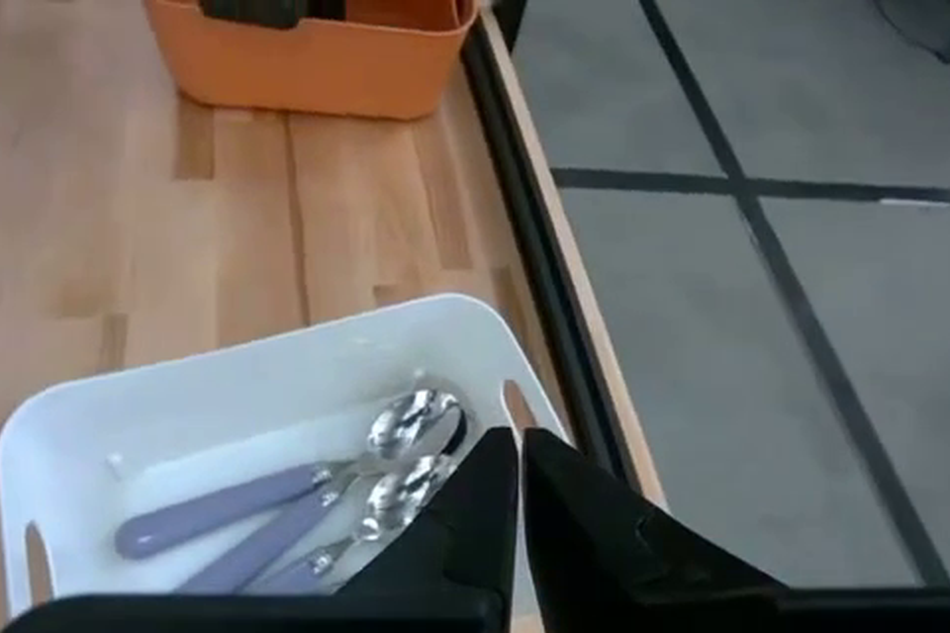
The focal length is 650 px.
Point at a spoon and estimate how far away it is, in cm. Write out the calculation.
Pixel: (159, 531)
Endpoints: (123, 555), (458, 404)
Apparent size = √((458 − 123)² + (555 − 404)²) = 367 px
Physical size ≈ 16.1 cm
Distance = focal length × physical size ÷ apparent size = 650 × 16.1 ÷ 367 = 28.5 cm
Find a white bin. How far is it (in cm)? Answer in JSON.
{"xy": [145, 436], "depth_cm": 27.3}
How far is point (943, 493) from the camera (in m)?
1.429
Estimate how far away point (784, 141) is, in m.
1.988
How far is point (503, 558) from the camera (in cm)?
6.4
